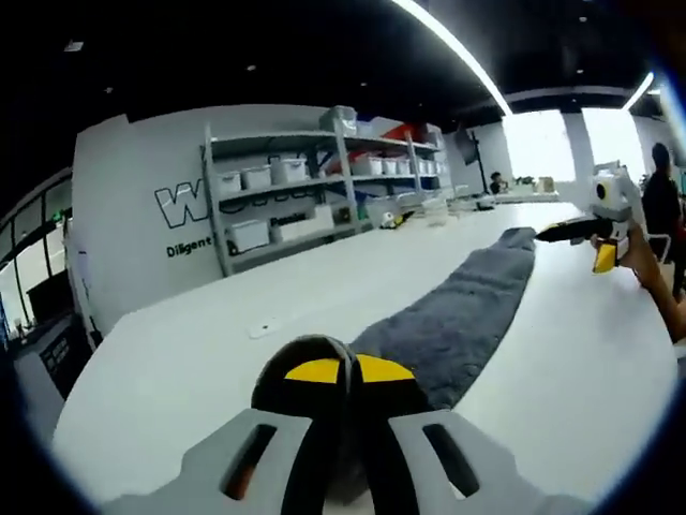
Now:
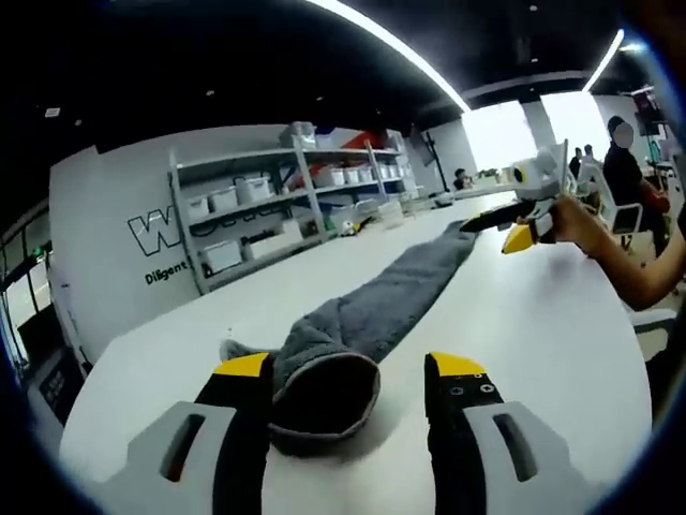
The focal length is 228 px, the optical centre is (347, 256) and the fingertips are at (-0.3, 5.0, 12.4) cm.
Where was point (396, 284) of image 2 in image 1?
[471, 294]
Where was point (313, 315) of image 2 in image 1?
[385, 328]
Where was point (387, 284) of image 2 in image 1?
[460, 293]
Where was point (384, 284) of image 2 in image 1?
[456, 293]
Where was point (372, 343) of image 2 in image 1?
[461, 367]
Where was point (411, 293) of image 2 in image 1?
[490, 307]
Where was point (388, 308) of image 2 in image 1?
[470, 325]
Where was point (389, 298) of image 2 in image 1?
[468, 312]
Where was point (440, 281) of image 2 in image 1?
[517, 296]
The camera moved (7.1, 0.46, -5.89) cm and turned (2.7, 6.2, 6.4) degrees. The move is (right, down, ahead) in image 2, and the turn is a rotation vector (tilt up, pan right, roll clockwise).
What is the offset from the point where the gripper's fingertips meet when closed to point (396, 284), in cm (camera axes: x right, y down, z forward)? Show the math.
Same point in image 1: (471, 294)
Lens distortion: too large to triangulate
Depth ≈ 36.5 cm
Right of the camera = (x − centre x) × depth ÷ focal length = (396 − 347) × 36.5 ÷ 228 = 7.8 cm
Down from the camera = (y − centre y) × depth ÷ focal length = (284 − 256) × 36.5 ÷ 228 = 4.5 cm
Offset = (right, down, depth) − fingertips = (7.8, 4.5, 36.5) − (-0.3, 5.0, 12.4) = (8.1, -0.5, 24.1) cm
Between the fingers? no
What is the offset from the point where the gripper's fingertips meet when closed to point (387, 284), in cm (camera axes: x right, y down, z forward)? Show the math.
Same point in image 1: (460, 293)
Lens distortion: too large to triangulate
Depth ≈ 37.5 cm
Right of the camera ≈ 6.7 cm
Down from the camera ≈ 4.7 cm
Offset = (right, down, depth) − fingertips = (6.7, 4.7, 37.5) − (-0.3, 5.0, 12.4) = (7.0, -0.3, 25.1) cm
Between the fingers? no
